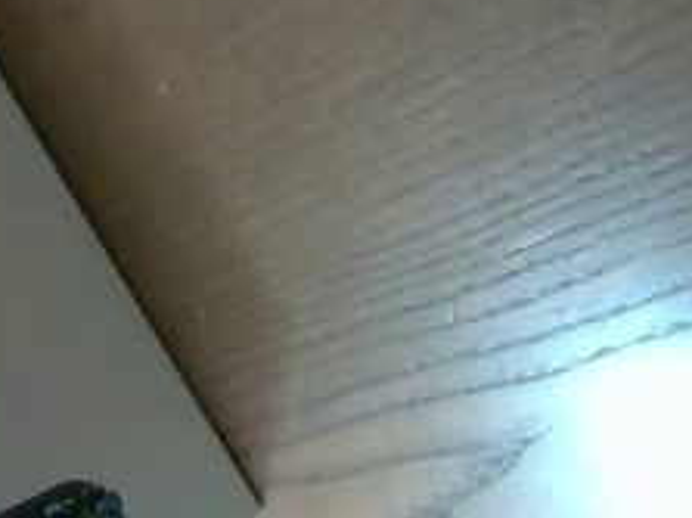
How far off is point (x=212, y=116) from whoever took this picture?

26.0cm.

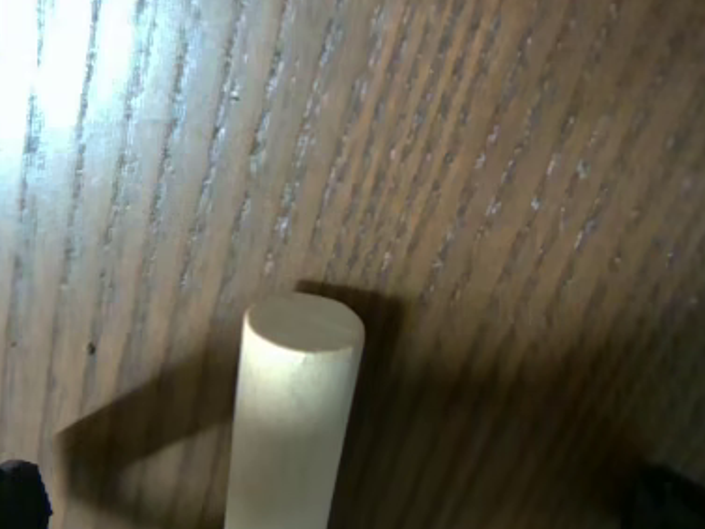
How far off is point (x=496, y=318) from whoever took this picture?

8.6cm.

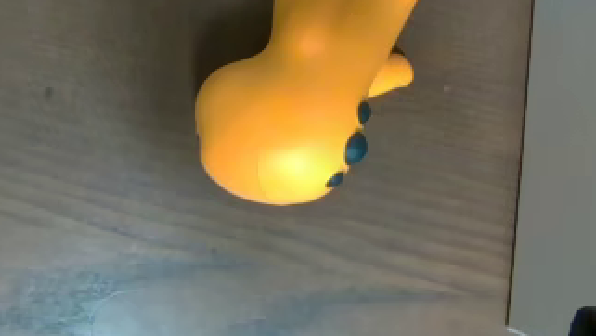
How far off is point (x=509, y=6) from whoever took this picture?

30.9cm.

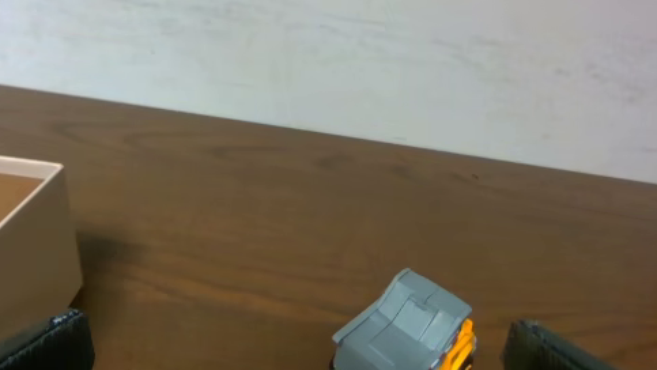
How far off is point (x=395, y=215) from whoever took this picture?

46.1cm.

